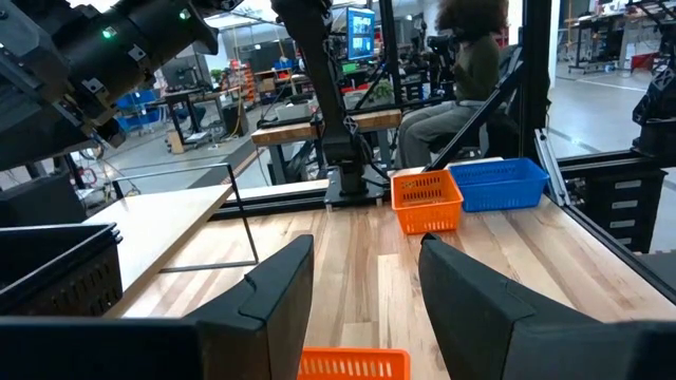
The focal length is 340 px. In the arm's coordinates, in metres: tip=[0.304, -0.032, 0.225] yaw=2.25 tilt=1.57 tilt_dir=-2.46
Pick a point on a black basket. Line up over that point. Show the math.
Black basket: at (57, 279)
Spot straight below the gripper: below the image
Error right in the image ≈ -0.215 m
Error up in the image ≈ 0.100 m
Image right, in the arm's axes = (cos(yaw), sin(yaw)) = (cos(2.25), sin(2.25)) = (-0.628, 0.778)
Image up, in the arm's axes = (-sin(yaw), cos(yaw)) = (-0.778, -0.628)
Move = error right × image right + error up × image up = -0.215 × (-0.628, 0.778) + 0.100 × (-0.778, -0.628) = (0.057, -0.230) m
New position = tip + move = (0.304, -0.032) + (0.057, -0.230) = (0.361, -0.262) m
Length of the move = √(0.057² + (-0.230)²) = 0.237 m
Lined up already (within 0.02 m)? 0.237 ≥ 0.02, so no
